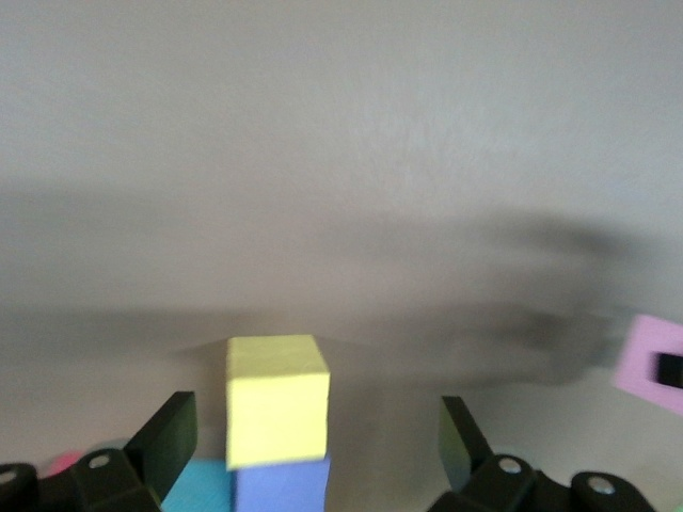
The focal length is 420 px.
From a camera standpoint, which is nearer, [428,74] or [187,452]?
[187,452]

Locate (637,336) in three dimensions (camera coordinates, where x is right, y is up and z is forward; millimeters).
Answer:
(237, -62, 332)

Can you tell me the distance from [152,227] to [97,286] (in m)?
0.05

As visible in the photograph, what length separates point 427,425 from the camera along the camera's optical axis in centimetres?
36.0

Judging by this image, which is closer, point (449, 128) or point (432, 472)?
point (449, 128)

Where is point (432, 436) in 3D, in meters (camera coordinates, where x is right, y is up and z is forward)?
(0.078, -0.156, 0.365)

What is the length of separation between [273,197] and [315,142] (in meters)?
0.05

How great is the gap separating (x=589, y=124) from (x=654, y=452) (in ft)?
1.17

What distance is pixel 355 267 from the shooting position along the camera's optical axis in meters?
0.31

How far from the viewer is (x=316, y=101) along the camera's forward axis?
0.28 meters

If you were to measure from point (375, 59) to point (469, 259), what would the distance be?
166 millimetres

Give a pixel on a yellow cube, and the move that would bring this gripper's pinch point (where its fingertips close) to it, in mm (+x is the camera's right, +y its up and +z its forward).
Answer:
[275, 400], offset (-30, -19, 75)

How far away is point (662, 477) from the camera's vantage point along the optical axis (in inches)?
17.65

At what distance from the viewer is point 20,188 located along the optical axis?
0.821 feet

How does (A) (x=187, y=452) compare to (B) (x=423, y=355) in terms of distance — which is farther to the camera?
(B) (x=423, y=355)

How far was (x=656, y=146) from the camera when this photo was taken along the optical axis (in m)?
0.35

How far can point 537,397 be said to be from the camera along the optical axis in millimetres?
382

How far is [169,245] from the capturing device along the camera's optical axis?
0.28 meters
